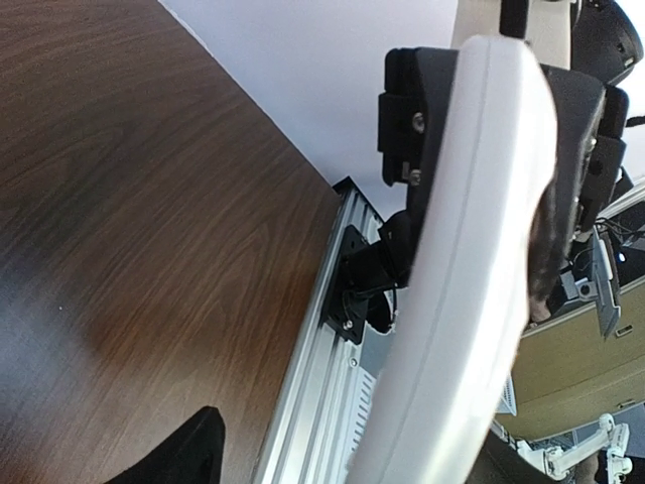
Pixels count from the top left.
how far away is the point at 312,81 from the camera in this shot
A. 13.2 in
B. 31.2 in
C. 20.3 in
C
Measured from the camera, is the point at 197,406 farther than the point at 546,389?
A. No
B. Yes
A
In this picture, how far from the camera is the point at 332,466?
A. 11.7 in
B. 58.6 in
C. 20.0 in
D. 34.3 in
A
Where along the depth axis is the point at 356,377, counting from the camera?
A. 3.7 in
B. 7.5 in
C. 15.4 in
C
